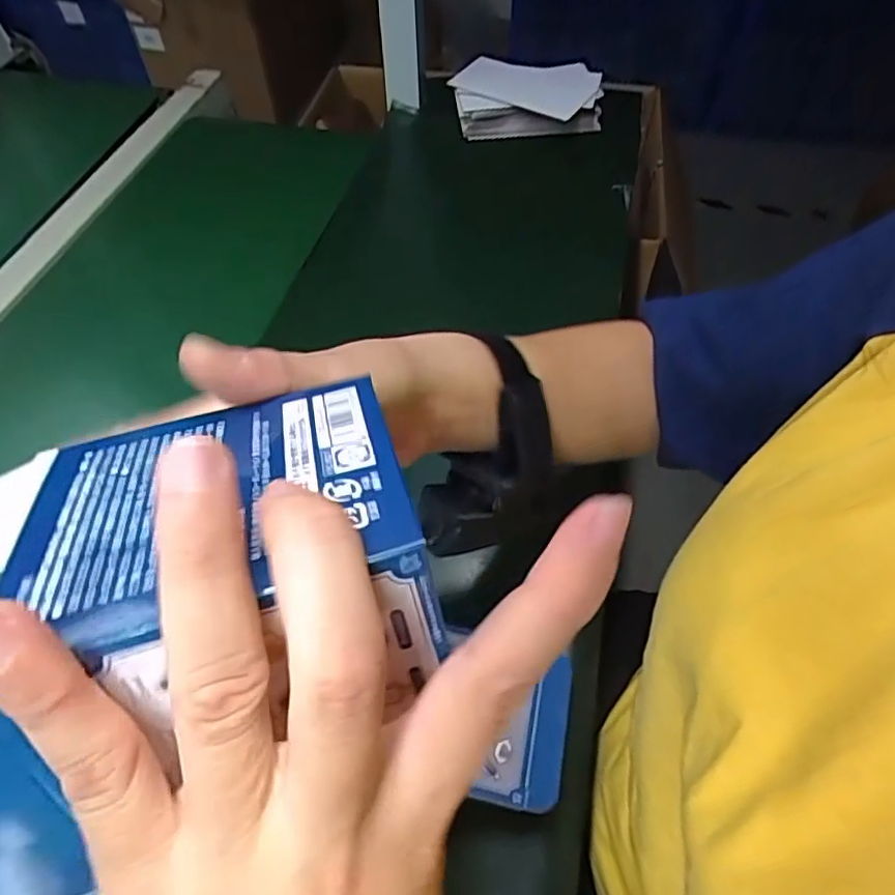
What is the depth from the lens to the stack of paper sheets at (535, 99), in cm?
74.4
